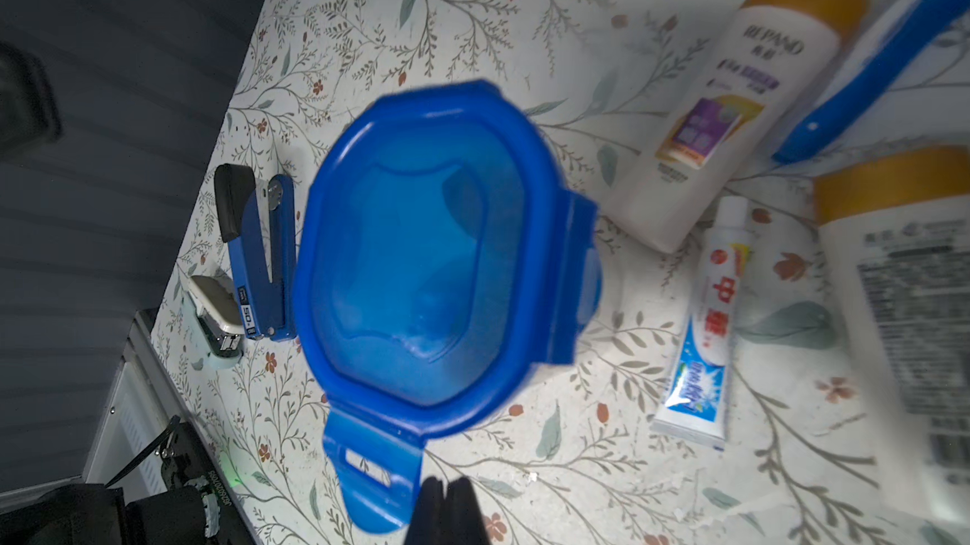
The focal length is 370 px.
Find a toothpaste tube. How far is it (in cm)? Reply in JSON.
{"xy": [692, 414], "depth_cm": 17.3}
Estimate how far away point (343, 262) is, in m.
0.10
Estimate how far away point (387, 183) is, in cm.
9.5
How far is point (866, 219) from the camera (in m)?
0.14
